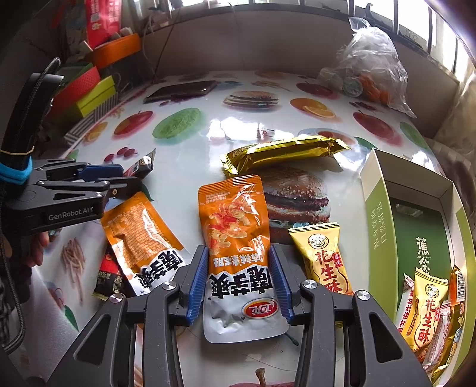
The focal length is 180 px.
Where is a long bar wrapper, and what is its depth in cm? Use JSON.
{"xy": [237, 161], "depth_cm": 16.6}
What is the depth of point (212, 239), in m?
0.12
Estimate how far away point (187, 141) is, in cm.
21.9
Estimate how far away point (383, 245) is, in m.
0.10
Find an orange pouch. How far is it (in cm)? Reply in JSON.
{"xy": [149, 253], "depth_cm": 12.4}
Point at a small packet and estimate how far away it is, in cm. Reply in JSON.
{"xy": [240, 301], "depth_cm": 9.9}
